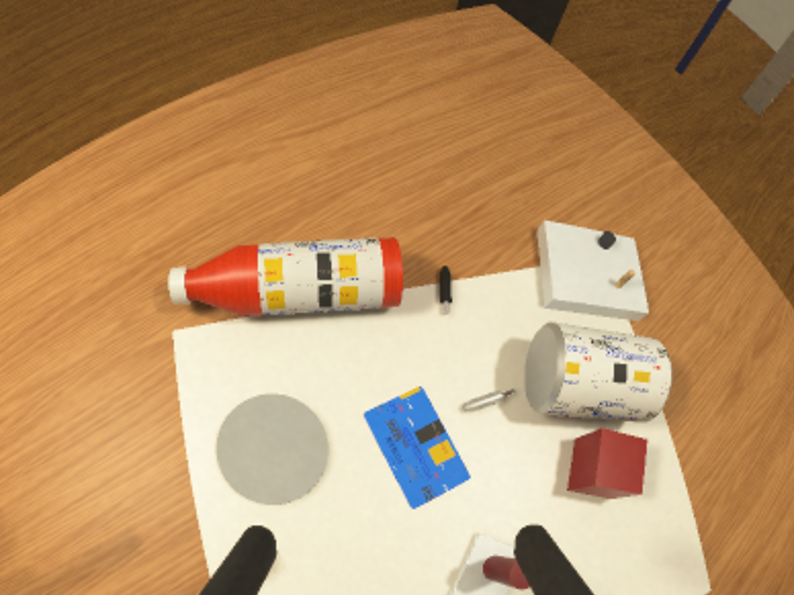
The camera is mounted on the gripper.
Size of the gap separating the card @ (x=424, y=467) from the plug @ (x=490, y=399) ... 21mm
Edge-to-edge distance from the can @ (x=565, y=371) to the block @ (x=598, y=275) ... 38mm
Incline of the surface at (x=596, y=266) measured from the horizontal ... 0 deg
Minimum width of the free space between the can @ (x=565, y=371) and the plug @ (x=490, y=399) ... 9mm
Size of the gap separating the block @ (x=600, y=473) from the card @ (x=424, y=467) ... 87mm
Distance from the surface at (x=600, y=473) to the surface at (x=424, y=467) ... 138mm
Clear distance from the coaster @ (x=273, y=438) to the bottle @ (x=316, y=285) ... 63mm
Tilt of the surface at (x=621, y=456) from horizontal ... 0 deg
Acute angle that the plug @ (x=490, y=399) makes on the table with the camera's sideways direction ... 20 deg
